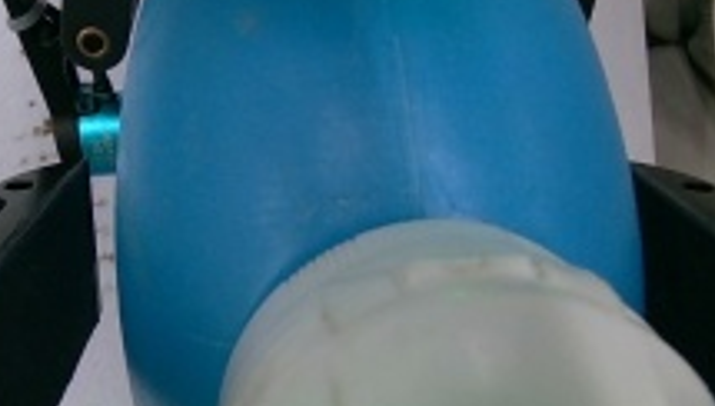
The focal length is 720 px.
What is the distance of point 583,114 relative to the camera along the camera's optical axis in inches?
3.07

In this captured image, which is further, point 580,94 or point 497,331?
point 580,94

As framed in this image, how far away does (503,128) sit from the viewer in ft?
0.23

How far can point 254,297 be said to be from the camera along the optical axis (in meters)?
0.07

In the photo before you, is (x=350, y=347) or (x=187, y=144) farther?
(x=187, y=144)

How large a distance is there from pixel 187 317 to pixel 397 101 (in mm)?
34

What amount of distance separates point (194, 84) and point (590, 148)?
0.142 feet

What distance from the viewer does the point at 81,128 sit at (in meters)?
0.13

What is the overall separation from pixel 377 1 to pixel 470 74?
0.01 m

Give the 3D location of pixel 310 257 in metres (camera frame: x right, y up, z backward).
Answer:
(-0.004, -0.005, -0.065)

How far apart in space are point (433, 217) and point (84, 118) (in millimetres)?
84

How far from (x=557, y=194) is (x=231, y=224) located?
0.03 meters

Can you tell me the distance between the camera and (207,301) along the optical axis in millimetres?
71

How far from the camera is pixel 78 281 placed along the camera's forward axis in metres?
0.10

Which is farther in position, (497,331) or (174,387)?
(174,387)

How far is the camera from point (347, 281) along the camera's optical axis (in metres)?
0.06

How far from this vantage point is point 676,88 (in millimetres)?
433

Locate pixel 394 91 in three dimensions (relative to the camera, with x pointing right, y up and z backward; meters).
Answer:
(0.003, 0.010, -0.068)

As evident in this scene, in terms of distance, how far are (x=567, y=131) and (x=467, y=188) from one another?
1.5cm

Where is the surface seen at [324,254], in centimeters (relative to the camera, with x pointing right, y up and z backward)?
(-0.3, -0.4, -6.4)

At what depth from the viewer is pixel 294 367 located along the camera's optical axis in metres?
0.05
